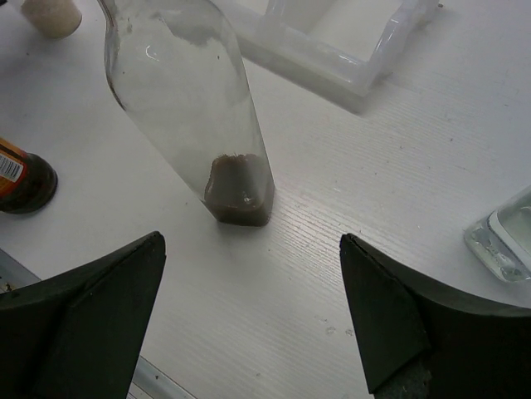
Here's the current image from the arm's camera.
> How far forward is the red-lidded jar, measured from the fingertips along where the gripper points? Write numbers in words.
fourteen centimetres
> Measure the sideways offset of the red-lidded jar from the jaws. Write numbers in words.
twenty-three centimetres to the left
